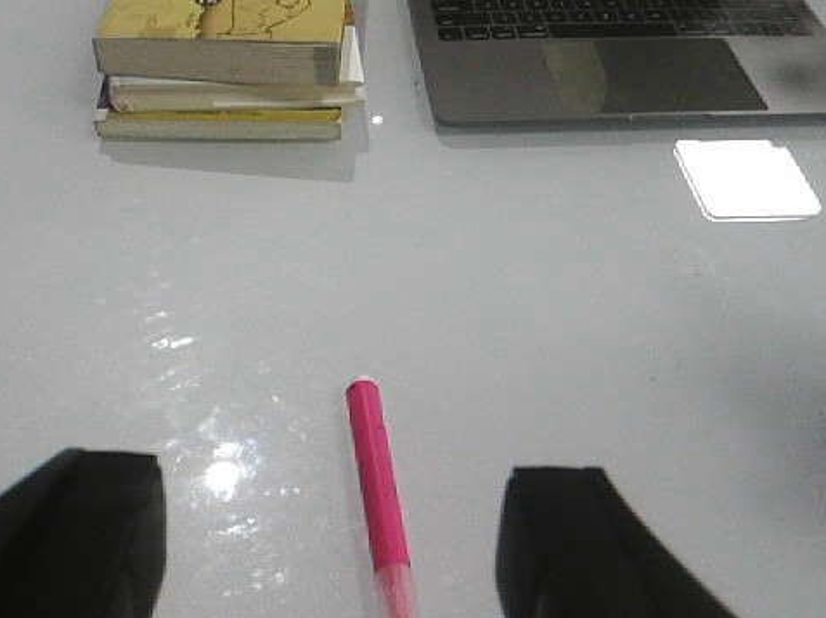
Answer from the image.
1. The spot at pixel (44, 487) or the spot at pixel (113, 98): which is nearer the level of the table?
spot at pixel (113, 98)
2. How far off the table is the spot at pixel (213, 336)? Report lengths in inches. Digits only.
0.0
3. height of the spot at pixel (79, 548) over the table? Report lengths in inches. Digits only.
10.0
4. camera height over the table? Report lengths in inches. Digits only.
13.4
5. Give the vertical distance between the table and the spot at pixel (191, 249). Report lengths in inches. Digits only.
0.0
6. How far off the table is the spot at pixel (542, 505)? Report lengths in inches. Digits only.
9.9
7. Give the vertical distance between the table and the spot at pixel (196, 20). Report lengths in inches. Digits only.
2.5
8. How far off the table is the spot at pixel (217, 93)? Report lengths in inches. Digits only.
1.1
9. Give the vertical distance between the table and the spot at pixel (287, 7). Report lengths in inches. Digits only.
2.6
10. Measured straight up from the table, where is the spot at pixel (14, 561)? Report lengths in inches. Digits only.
10.2
